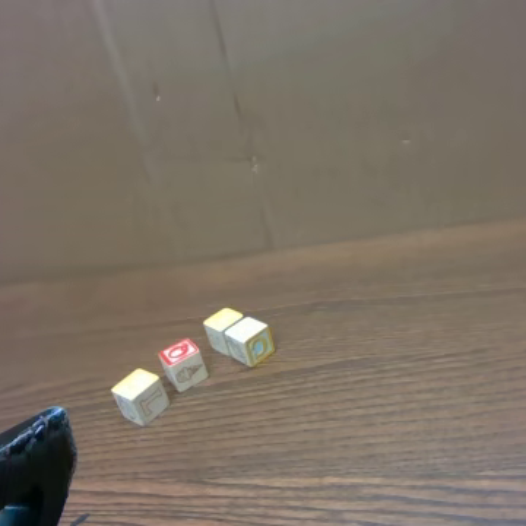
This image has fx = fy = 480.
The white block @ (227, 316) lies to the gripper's left.
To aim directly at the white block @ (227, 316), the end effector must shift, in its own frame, down.
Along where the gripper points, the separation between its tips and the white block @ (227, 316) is 32 centimeters.
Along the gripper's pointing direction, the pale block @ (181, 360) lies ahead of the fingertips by 26 centimeters.
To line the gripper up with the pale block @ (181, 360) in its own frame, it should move 10 centimeters left and 18 centimeters down.
